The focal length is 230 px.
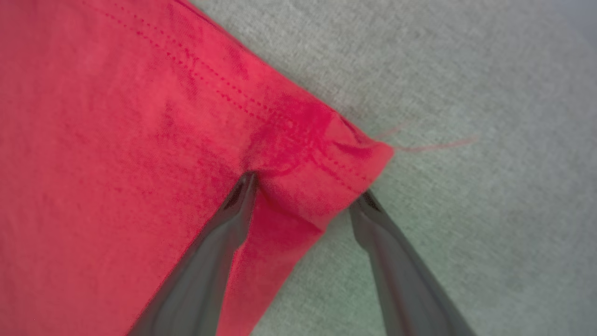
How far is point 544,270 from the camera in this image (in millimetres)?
96

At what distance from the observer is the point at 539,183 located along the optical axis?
3.48 inches

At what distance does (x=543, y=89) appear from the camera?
83 mm

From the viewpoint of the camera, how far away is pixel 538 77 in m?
0.082

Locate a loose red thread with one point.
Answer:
[419, 149]

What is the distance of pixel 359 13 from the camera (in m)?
0.084

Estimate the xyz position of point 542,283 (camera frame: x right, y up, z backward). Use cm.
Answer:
(11.2, -5.4, -9.7)

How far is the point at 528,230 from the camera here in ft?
0.305

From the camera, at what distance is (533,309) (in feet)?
0.325

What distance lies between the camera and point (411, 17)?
83 millimetres
